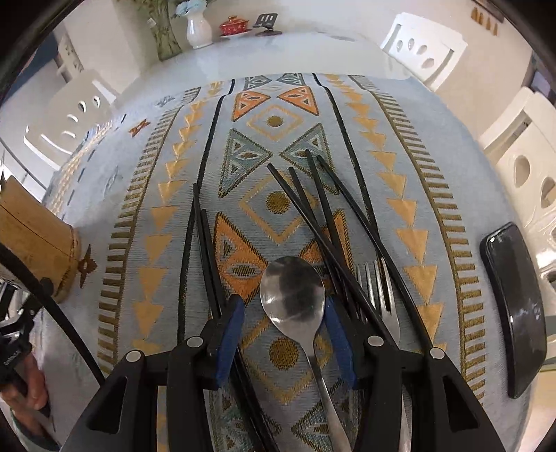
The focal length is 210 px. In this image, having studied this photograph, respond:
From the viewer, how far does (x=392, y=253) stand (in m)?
0.128

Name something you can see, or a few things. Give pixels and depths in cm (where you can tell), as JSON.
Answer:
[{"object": "dark phone", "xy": [514, 306]}, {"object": "patterned cloth", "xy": [410, 195], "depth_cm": 14.4}, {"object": "metal fork", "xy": [381, 296], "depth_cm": 11.9}, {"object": "metal spoon", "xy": [292, 299], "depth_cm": 11.9}]

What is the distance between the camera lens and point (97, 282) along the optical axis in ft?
0.456

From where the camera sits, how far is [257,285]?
0.426ft

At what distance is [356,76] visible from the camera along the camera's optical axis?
250 millimetres

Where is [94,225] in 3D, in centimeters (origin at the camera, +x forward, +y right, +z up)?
(16.3, -19.3, 2.2)

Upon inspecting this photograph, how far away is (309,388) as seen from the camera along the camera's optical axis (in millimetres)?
103

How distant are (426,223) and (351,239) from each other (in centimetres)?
6.5

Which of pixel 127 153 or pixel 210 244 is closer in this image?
pixel 210 244

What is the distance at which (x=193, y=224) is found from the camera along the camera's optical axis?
152mm

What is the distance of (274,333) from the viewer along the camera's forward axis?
0.118m

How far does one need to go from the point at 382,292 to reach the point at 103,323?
0.690ft

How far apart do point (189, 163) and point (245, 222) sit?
0.088 meters

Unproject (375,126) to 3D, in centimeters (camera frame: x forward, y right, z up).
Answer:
(17.9, 9.9, 12.4)

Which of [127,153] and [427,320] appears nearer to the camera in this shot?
[427,320]

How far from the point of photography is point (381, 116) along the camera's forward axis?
0.185 meters

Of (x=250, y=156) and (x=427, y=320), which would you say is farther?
(x=250, y=156)

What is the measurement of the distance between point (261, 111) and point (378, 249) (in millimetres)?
181
